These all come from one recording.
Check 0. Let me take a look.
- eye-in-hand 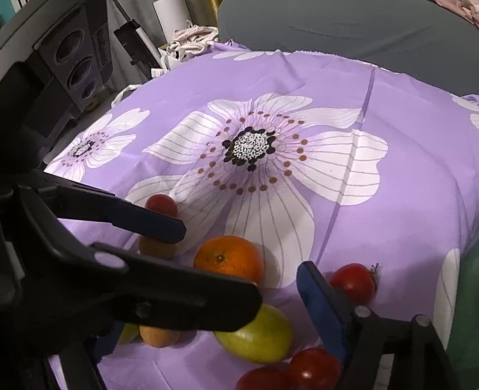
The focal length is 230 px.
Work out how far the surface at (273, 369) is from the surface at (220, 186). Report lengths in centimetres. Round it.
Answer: about 15 cm
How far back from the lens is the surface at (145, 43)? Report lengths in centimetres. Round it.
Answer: about 109 cm
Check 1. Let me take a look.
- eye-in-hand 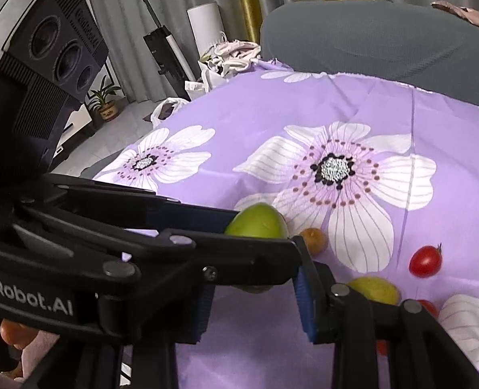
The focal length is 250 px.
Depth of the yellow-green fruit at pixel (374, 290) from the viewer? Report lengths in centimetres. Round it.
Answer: about 15 cm
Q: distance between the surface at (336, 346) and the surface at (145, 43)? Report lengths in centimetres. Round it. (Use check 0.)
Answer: about 152 cm
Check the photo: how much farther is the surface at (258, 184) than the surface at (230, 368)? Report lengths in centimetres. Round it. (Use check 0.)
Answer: about 9 cm
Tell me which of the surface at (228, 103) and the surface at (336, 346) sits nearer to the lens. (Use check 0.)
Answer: the surface at (336, 346)
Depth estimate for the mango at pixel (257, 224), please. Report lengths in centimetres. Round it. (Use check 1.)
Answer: about 11 cm
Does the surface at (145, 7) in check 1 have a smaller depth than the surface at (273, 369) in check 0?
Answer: no
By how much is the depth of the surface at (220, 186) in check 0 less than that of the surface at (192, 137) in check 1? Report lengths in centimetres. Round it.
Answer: 24 cm
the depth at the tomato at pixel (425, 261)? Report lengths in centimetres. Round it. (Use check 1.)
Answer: about 16 cm
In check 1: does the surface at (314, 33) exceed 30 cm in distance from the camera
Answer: yes
